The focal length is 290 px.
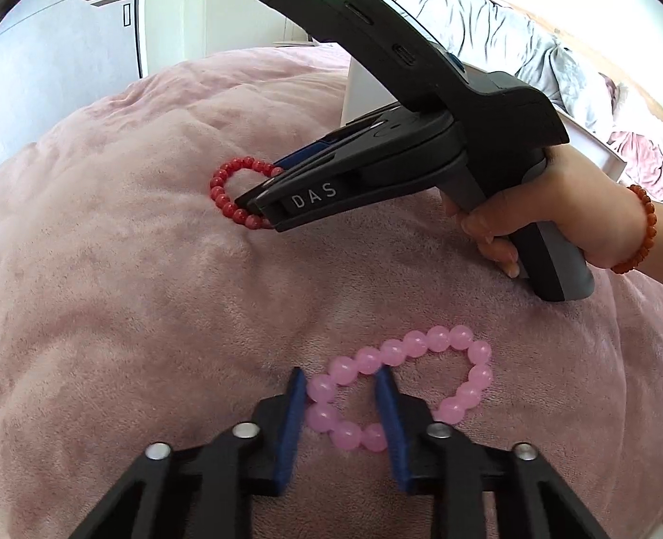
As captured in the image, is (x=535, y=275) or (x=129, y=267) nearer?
(x=129, y=267)

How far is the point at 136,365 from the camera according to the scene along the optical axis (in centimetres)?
8.7

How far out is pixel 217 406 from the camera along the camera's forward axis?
0.09 m

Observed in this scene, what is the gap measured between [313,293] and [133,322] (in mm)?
80

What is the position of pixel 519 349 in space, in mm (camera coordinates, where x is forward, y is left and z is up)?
(124, -97, -38)

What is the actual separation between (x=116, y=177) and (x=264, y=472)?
0.21 metres

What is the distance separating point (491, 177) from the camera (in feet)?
0.34

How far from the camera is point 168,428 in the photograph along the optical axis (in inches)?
3.02

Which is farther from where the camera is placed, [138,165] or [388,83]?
[138,165]

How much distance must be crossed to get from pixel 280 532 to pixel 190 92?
15.69 inches

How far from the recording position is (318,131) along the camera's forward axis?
0.24m

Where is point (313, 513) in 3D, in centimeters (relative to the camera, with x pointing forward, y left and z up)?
(6.8, 0.6, -7.6)

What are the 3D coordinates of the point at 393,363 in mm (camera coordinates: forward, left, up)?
(114, -25, -38)

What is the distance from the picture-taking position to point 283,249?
0.14 metres

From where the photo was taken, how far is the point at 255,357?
0.11 meters

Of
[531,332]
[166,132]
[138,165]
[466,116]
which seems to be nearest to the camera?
[466,116]

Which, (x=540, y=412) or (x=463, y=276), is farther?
(x=463, y=276)

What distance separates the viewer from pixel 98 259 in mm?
112

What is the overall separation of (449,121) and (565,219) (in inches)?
2.73

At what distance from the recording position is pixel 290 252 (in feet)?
0.47

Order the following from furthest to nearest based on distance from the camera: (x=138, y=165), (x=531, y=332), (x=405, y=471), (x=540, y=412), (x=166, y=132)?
(x=166, y=132), (x=138, y=165), (x=531, y=332), (x=540, y=412), (x=405, y=471)

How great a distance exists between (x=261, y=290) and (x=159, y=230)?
6.8 centimetres

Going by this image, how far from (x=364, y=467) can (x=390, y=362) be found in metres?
0.04
